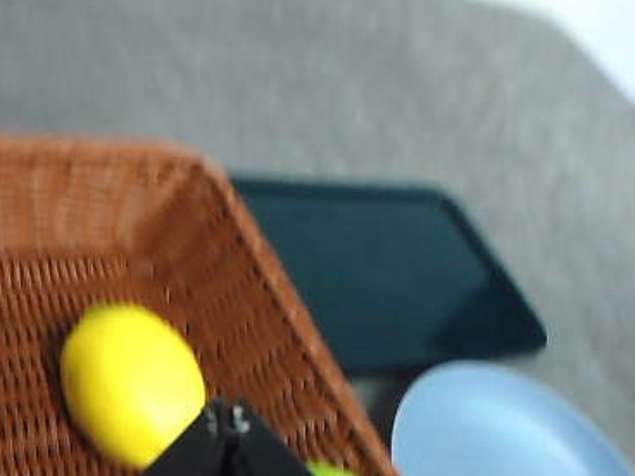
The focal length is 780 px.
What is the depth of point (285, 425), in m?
0.382
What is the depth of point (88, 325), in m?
0.342
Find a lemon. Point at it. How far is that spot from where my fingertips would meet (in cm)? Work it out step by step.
Where the fingertips would meet: at (226, 426), depth ≈ 13.3 cm
Lemon: at (132, 378), depth ≈ 32.7 cm
Ahead = object depth - fingertip depth = 32.7 - 13.3 = 19.4 cm
Right of the fingertips ≈ -4.0 cm
Down from the fingertips ≈ 1.9 cm
Distance = √(ahead² + right² + down²) = √(19.4² + (-4.0)² + 1.9²) = 19.9 cm
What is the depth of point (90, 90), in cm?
53.9
